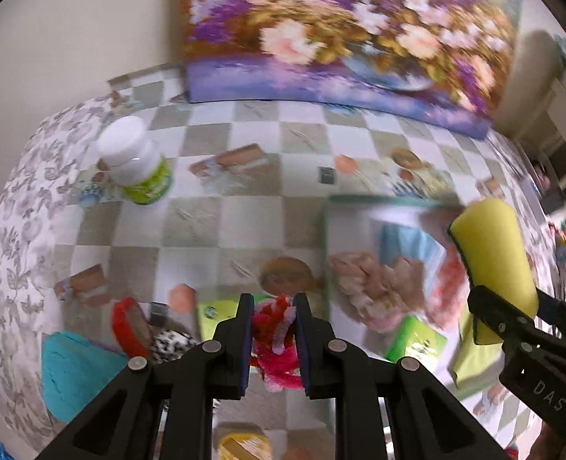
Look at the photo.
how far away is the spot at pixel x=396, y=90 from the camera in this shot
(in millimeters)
316 mm
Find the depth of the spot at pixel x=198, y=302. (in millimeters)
216 mm
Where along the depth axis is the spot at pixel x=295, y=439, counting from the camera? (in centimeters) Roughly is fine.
17 cm
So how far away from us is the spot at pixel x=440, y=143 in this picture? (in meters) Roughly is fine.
0.34 m
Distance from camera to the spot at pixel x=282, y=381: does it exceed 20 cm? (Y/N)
N
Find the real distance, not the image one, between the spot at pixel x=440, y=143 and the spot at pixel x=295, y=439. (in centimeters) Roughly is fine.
47 cm
